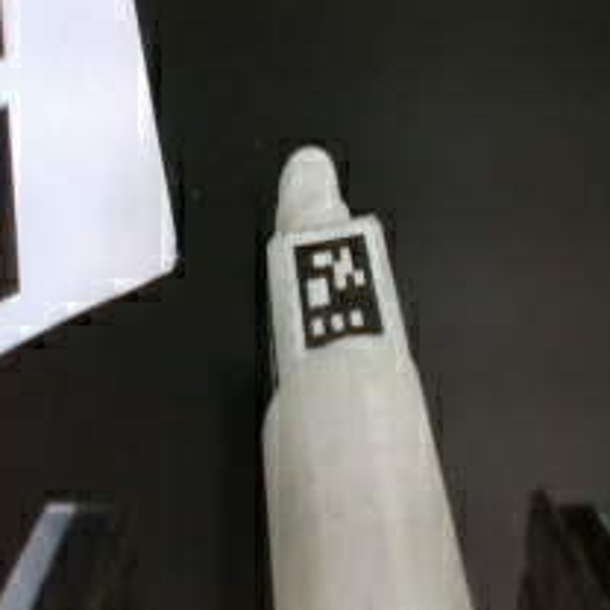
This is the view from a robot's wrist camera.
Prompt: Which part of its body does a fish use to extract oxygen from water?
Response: A fish uses its gills to extract oxygen from water.

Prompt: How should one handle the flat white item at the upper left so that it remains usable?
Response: By its edges, without creasing it.

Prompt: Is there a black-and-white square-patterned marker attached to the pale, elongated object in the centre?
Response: Yes, a black-and-white patterned marker is attached near its narrow end.

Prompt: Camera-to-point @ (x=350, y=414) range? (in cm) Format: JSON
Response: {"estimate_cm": 9.9}

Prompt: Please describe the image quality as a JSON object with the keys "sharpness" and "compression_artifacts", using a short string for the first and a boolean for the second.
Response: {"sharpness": "somewhat soft", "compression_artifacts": true}

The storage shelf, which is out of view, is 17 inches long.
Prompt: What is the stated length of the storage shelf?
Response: 17 inches

